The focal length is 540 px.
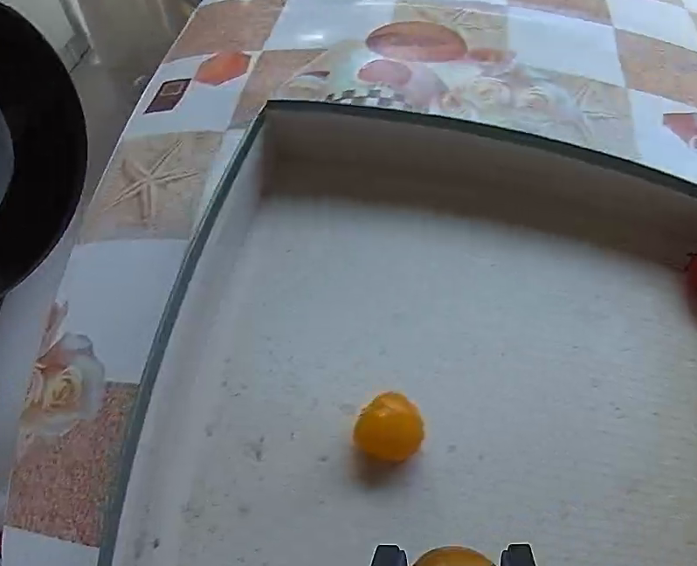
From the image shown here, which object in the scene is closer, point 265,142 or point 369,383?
point 369,383

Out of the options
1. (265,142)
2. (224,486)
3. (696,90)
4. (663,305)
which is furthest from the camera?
(696,90)

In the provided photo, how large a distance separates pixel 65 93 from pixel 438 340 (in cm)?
45.9

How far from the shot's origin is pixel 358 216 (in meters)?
0.221

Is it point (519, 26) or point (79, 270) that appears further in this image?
point (519, 26)

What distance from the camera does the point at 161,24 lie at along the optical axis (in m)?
0.991

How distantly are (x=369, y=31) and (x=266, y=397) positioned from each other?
0.701ft

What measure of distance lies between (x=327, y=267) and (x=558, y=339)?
0.092m

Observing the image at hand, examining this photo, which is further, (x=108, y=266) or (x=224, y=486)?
(x=108, y=266)

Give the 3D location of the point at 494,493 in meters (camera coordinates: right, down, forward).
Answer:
(0.048, 0.069, 0.162)

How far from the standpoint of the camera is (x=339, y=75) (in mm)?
269

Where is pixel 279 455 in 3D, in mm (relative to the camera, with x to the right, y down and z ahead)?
(-24, 57, 176)

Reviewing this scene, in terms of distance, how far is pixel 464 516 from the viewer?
15.9cm

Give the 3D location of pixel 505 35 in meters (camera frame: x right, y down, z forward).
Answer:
(0.081, -0.148, 0.281)

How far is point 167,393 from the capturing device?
0.568 ft

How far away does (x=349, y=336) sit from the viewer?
195 millimetres

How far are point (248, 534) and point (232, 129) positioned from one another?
0.184m

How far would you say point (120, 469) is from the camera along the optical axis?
5.92 inches

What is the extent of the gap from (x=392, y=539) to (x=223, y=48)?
10.76 inches

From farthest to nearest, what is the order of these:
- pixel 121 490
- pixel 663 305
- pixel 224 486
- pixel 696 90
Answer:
pixel 696 90 → pixel 663 305 → pixel 224 486 → pixel 121 490

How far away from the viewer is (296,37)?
28.9 centimetres

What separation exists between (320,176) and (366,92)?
0.195 ft

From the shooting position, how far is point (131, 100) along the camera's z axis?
1119mm
